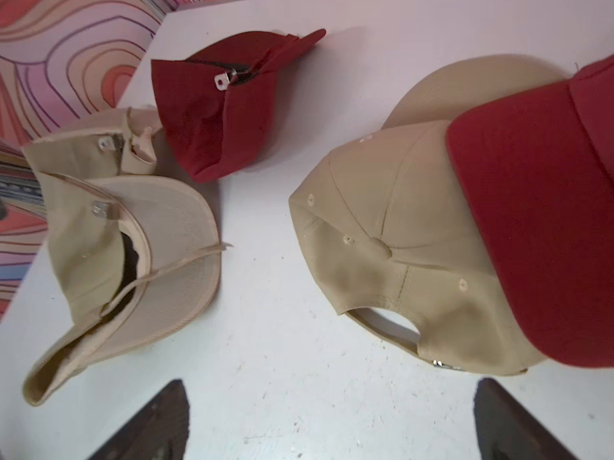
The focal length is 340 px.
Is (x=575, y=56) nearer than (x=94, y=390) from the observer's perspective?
Yes

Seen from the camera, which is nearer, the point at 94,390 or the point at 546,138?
the point at 546,138

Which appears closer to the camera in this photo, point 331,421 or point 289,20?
point 331,421

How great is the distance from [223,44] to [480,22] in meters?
0.314

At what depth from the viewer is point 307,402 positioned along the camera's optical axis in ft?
0.957

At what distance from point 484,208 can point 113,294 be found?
1.381 ft

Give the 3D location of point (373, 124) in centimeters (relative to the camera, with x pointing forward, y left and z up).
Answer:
(34.4, -7.1, 10.5)

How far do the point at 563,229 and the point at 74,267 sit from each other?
48.4 centimetres

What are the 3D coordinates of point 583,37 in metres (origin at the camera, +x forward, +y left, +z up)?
(0.256, -0.235, 0.152)

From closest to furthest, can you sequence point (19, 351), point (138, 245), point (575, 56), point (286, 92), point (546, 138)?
point (546, 138), point (575, 56), point (138, 245), point (286, 92), point (19, 351)

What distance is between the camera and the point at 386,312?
277 mm

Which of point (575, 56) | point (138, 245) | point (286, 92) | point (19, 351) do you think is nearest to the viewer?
point (575, 56)

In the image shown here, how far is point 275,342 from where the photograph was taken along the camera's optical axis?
326 mm

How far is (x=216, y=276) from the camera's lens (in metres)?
0.389

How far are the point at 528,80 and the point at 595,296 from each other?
18.5 centimetres

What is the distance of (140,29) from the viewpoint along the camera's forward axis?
701 mm

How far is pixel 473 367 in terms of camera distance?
0.691 feet

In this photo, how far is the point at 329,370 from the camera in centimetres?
29.0

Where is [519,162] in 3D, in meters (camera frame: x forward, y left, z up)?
(0.183, -0.124, 0.037)

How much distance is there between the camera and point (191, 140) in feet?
1.403

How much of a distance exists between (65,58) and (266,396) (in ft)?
2.189

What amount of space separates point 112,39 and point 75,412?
607 mm

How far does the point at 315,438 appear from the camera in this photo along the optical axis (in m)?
0.280
